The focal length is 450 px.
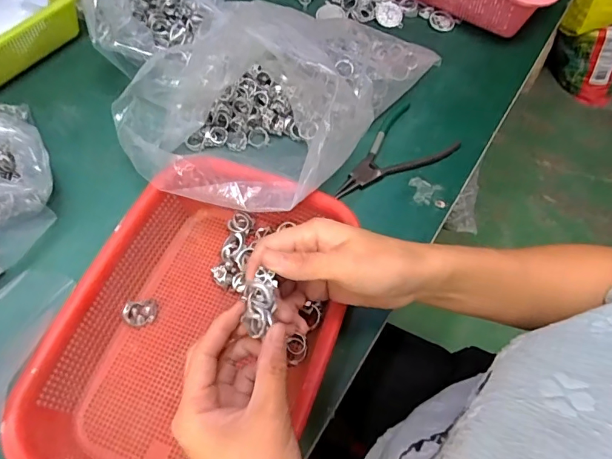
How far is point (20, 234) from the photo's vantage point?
1.489 ft

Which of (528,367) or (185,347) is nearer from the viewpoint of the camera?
(528,367)

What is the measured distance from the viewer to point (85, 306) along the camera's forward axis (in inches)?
14.76

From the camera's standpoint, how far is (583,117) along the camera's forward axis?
1589 mm

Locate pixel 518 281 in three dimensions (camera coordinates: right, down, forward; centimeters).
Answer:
(15.6, 3.8, 33.5)

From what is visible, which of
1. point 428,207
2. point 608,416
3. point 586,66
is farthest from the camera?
point 586,66

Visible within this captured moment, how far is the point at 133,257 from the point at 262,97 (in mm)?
237

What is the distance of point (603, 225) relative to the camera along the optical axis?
4.480 feet

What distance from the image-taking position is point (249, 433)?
0.24 m

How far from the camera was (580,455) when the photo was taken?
20.3 centimetres

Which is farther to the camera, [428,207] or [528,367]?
[428,207]

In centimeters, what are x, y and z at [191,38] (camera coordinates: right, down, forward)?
(-13.9, -23.3, 54.7)

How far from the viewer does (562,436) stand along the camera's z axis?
212mm

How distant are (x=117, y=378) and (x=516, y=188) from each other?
1299 millimetres

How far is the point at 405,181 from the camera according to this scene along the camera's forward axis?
0.51m

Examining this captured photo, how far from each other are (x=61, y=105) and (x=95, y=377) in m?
0.34

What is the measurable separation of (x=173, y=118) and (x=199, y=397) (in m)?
0.32

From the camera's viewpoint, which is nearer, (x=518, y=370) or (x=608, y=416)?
(x=608, y=416)

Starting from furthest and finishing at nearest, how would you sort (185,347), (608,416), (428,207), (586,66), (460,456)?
1. (586,66)
2. (428,207)
3. (185,347)
4. (460,456)
5. (608,416)

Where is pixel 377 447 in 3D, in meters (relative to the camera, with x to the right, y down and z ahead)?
(0.076, 0.231, 0.488)

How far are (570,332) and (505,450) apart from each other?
7.7 centimetres

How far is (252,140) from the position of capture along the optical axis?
0.53 metres

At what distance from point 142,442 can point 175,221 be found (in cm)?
20.0
